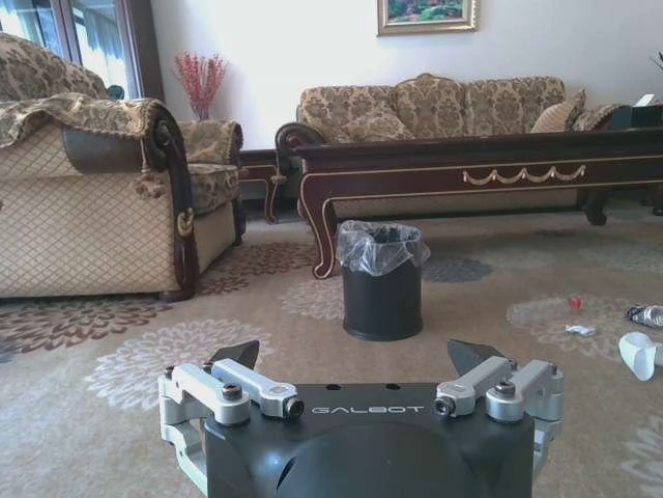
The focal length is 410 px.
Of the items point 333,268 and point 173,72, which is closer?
point 333,268

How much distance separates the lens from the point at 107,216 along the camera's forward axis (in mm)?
1356

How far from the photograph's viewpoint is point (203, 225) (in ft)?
5.427

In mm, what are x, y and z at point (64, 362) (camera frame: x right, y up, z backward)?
(-698, -280, -1045)

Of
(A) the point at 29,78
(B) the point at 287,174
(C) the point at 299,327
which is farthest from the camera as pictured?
(B) the point at 287,174

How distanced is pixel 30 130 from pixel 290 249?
1.222m

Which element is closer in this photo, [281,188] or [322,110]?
[281,188]

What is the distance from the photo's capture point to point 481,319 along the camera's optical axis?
1.180 metres

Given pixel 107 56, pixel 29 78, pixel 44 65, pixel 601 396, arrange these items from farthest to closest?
pixel 107 56, pixel 44 65, pixel 29 78, pixel 601 396

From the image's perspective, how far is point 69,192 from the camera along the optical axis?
4.402ft

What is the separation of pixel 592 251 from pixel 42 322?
214.6 cm

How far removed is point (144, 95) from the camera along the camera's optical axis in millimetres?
2953

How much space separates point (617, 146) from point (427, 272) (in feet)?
2.716

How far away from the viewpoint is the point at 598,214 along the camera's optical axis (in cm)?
227.1

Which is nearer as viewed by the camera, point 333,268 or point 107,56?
point 333,268

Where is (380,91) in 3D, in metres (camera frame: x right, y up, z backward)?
(0.357, 1.255, -3.143)

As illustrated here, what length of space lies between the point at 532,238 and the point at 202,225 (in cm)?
160.5

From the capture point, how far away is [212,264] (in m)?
1.911

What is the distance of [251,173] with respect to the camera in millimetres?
2744

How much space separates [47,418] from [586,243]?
213.0 cm

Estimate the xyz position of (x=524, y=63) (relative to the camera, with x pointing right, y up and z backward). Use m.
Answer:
(1.571, 1.574, -3.347)

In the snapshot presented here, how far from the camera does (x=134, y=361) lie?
1.039 meters

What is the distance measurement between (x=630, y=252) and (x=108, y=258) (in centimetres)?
206.1
